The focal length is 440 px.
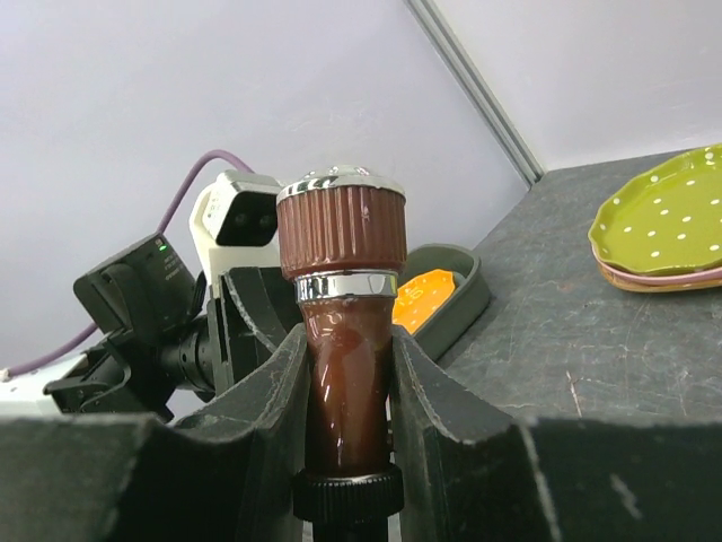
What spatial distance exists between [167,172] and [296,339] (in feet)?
2.141

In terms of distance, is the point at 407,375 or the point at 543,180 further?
the point at 543,180

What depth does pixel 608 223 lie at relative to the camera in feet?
1.640

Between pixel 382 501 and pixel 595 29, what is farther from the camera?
pixel 595 29

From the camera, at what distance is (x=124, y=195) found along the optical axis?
67.1 cm

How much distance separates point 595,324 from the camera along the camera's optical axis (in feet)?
1.501

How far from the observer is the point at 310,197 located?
4.31 inches

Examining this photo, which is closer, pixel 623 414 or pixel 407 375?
pixel 407 375

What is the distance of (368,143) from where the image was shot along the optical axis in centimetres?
78.8

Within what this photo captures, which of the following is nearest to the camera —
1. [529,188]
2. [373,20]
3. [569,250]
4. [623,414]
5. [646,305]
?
[623,414]

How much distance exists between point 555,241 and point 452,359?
23.0cm

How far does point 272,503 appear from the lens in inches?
2.66

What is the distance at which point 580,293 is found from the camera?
0.508 meters

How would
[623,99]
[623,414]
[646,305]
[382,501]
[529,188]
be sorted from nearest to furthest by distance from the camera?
[382,501] < [623,414] < [646,305] < [623,99] < [529,188]

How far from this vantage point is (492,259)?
0.709 meters

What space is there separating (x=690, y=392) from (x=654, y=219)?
20.1cm

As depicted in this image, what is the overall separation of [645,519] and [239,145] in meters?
0.755

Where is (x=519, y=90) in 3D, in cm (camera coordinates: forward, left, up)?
(77.0, -28.2, 31.8)

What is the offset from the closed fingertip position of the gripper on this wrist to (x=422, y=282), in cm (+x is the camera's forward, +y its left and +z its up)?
(58.7, -10.8, 0.3)

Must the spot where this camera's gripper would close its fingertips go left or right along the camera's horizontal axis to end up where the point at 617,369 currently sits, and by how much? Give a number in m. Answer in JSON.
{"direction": "right", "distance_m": 0.237}

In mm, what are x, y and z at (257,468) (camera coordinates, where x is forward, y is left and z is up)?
(57, 13, -26)

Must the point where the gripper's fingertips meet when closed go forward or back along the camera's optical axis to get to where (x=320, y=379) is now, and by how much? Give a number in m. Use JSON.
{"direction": "back", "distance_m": 0.040}

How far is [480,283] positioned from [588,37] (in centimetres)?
37.4

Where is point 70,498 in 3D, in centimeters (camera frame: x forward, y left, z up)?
(3.0, 2.0, -1.6)

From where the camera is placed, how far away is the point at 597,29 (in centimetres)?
58.8

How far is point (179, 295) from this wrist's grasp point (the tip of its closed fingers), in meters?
0.198

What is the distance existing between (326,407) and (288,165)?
2.247ft
